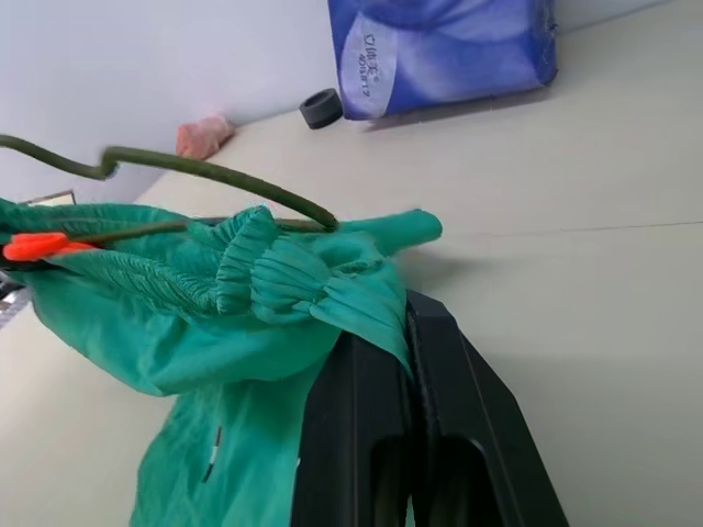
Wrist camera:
Question: Which one is deeper in the image, the spot at pixel x=383, y=345 or the spot at pixel x=487, y=66?
Answer: The spot at pixel x=487, y=66

Question: Can you tell how far the spot at pixel x=344, y=307 is from the camera? [cm]
Answer: 7.8 centimetres

Question: Determine whether the spot at pixel x=502, y=266 or the spot at pixel x=484, y=363 is closer to the camera.
Answer: The spot at pixel x=484, y=363

Question: Give me the range from the camera to the spot at pixel x=453, y=77. [cm]
Answer: 46.3 centimetres

Question: Camera-to-spot at pixel x=367, y=302 range? [cm]
Answer: 7.9 centimetres

Question: Estimate, in the real 3D scene, the distance from the spot at pixel x=453, y=77 to the spot at pixel x=383, y=345. [cm]
Answer: 46.3 centimetres

